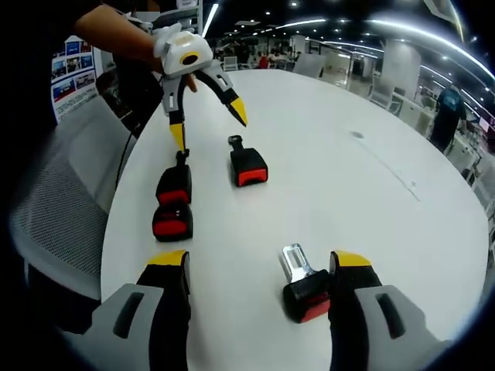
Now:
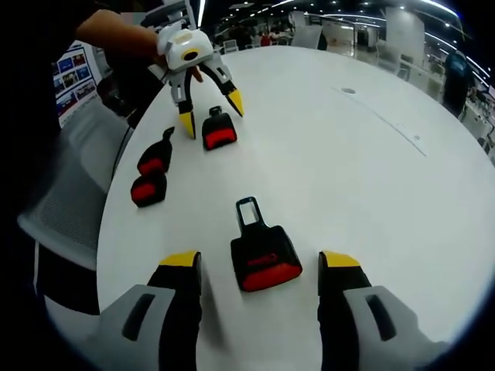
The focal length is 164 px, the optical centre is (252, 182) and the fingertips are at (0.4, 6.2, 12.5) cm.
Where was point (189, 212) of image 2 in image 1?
[227, 256]
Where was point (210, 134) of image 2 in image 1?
[243, 172]
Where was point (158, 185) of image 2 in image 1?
[187, 221]
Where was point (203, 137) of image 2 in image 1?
[232, 172]
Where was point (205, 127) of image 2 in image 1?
[233, 161]
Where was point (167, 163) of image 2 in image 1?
[189, 194]
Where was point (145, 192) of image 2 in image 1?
[173, 229]
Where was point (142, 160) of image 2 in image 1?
[161, 187]
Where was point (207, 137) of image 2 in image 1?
[239, 174]
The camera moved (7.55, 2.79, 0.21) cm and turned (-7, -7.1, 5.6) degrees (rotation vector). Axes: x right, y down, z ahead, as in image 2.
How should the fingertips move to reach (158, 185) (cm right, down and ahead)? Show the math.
In image 1: (187, 221)
Lens distortion: too large to triangulate
Depth ≈ 19.6 cm
Right of the camera ≈ -12.7 cm
Down from the camera ≈ 0.4 cm
Offset = (right, down, depth) - fingertips = (-12.7, 0.4, 19.6) - (0.4, 6.2, 12.5) = (-13.1, -5.8, 7.1) cm
Would the fingertips close on that exact spot? no
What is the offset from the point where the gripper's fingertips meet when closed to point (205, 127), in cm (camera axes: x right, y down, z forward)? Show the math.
In image 1: (233, 161)
Lens distortion: too large to triangulate
Depth ≈ 24.6 cm
Right of the camera ≈ -7.7 cm
Down from the camera ≈ -8.9 cm
Offset = (right, down, depth) - fingertips = (-7.7, -8.9, 24.6) - (0.4, 6.2, 12.5) = (-8.1, -15.1, 12.1) cm
Would the fingertips close on that exact spot? no
